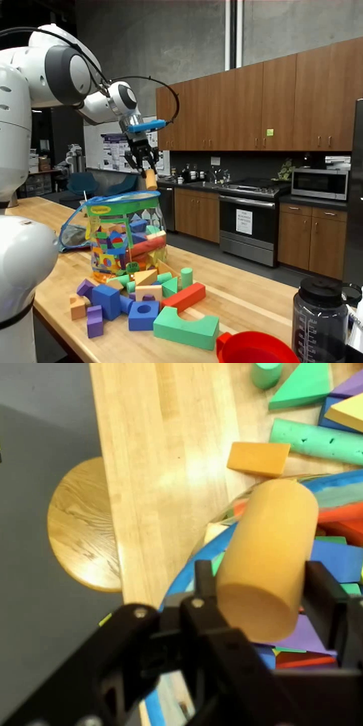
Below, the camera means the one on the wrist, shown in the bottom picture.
Looking through the camera, the surface at (6,667) is about 1.81 m away.
From the surface at (1,564) to the surface at (343,614) it is 1.89 m.
The z-distance from the camera to the surface at (310,415) is 0.50 m.
